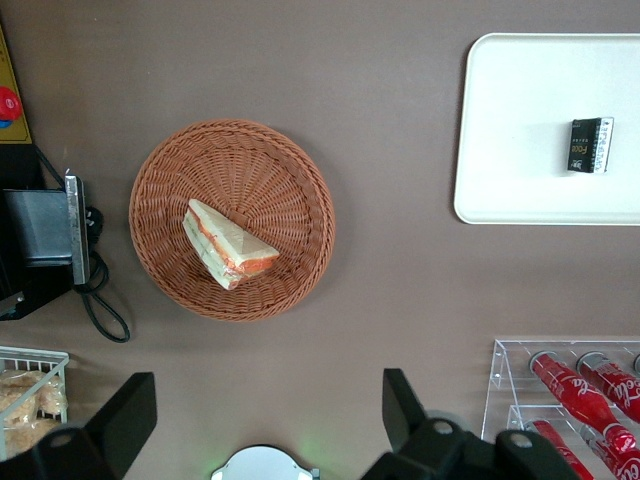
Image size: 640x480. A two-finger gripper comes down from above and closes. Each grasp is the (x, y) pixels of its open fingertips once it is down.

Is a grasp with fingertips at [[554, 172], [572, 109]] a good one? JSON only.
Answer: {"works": false, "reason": "misses"}

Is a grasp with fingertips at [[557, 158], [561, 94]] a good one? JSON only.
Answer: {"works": false, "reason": "misses"}

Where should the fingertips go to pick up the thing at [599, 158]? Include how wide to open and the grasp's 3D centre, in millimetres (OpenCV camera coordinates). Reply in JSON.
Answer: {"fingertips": [[584, 176], [596, 114]], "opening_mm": 83, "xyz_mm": [370, -138, 533]}

